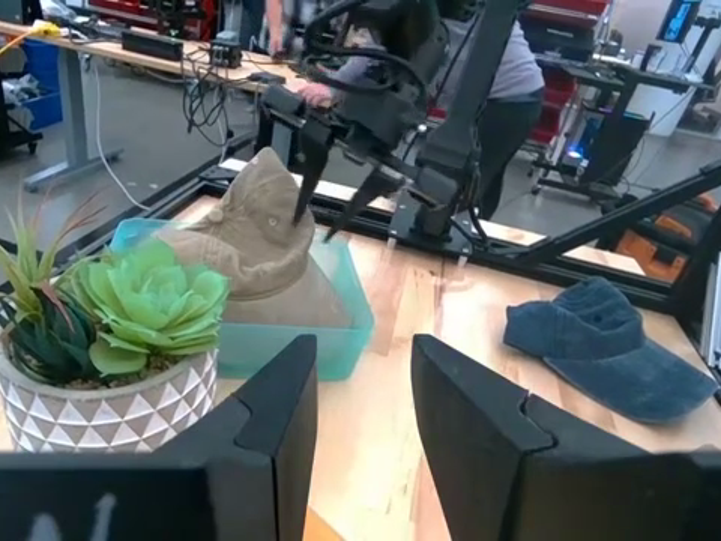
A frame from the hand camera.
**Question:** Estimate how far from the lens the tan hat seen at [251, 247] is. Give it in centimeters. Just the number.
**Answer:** 44.1

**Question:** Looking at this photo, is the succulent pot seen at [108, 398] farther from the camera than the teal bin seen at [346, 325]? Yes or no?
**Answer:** No

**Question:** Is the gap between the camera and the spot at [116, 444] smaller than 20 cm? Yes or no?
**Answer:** No

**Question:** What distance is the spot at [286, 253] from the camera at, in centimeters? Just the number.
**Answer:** 44.8

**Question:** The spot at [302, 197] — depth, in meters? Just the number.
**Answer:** 0.432

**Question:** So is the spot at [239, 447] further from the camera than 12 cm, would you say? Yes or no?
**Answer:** No

